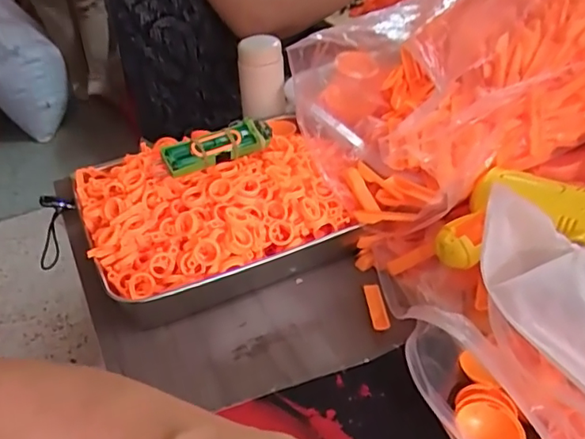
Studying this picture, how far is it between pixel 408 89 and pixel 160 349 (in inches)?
15.47

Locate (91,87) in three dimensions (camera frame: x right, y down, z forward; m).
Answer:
(-0.757, -0.497, 1.986)

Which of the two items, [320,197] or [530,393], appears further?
[320,197]

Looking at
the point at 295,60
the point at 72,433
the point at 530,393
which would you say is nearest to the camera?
the point at 72,433

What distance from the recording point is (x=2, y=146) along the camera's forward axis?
196.9 centimetres

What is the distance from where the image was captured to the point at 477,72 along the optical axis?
545 millimetres

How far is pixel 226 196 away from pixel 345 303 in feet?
0.506

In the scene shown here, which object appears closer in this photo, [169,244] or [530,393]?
[530,393]

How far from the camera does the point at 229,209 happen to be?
0.498 metres

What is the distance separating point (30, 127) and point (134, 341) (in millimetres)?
1745

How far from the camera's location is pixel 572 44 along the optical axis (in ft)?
1.732

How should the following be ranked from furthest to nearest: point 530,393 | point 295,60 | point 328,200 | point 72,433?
1. point 328,200
2. point 295,60
3. point 530,393
4. point 72,433

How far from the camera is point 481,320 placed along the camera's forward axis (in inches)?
18.29

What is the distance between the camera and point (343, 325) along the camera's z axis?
0.504 meters

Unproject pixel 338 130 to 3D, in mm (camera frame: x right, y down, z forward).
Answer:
(48, -94, 570)

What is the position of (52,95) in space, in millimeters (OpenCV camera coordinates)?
(-896, -463, 1961)

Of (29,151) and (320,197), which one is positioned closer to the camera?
(320,197)

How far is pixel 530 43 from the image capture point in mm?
545

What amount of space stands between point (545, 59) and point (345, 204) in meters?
0.236

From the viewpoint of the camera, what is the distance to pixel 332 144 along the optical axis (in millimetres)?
589

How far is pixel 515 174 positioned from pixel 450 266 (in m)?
0.106

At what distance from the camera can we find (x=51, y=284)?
1536mm

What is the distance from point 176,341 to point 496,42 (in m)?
0.424
